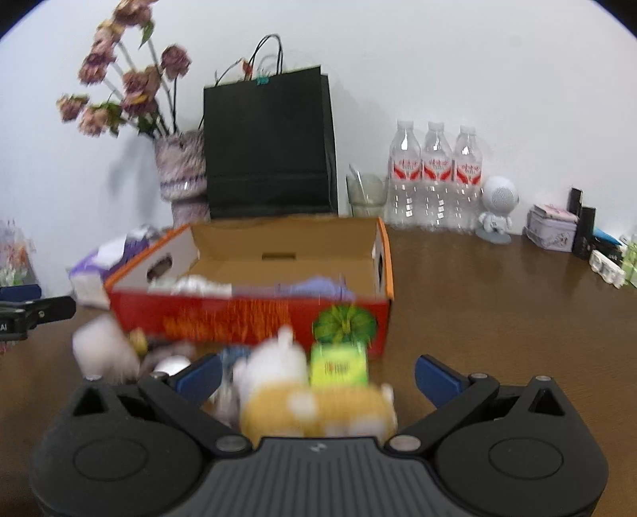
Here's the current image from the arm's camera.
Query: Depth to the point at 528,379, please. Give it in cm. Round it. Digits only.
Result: 23
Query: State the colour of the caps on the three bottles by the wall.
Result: The bottle caps are white.
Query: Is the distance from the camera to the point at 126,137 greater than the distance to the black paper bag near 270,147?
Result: Yes
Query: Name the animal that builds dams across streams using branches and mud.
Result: The beaver
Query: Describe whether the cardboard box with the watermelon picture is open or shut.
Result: Open
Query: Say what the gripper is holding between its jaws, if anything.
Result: Nothing clearly gripped; soft toys are just beyond it
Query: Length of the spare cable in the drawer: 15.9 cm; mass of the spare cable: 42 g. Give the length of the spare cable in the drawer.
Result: 15.9 cm
